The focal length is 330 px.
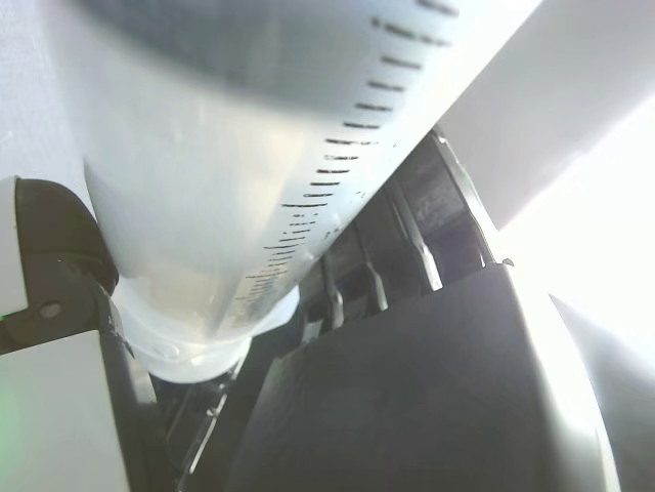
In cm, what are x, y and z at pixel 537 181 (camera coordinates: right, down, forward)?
(26.4, -10.1, 45.9)

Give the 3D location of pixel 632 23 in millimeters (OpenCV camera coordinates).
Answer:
(295, -239, 330)

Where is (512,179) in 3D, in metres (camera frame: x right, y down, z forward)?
(0.234, -0.106, 0.469)

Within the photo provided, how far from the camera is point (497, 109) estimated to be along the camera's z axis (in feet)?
1.400

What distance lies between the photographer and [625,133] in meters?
0.392

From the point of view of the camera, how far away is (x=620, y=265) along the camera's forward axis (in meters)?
0.496

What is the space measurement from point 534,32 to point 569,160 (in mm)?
162

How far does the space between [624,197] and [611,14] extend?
0.223 metres

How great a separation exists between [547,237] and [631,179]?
0.403ft

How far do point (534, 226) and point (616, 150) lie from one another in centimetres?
13.5

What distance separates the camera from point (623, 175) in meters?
0.422

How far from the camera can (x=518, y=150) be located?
0.444 metres

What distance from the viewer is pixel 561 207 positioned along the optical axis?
18.42 inches

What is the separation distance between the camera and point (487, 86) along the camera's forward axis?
0.417 m

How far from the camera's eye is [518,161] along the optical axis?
45.3 cm

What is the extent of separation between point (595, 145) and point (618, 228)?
0.446ft

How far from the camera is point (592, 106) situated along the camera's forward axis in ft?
1.270
